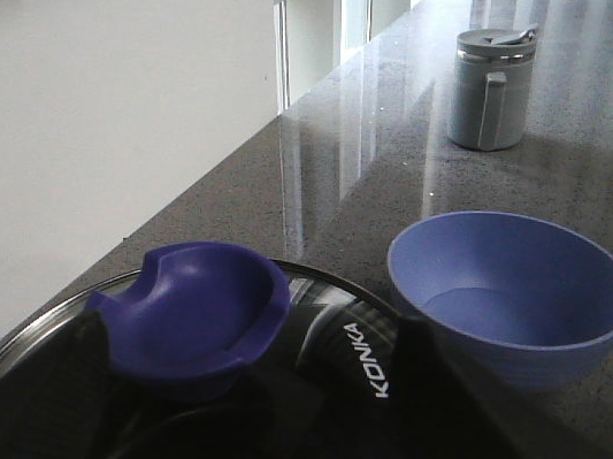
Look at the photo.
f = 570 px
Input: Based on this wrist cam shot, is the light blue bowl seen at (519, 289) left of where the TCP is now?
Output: no
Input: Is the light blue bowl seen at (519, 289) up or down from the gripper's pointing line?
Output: down
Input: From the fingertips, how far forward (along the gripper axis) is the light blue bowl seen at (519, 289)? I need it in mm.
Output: 276 millimetres
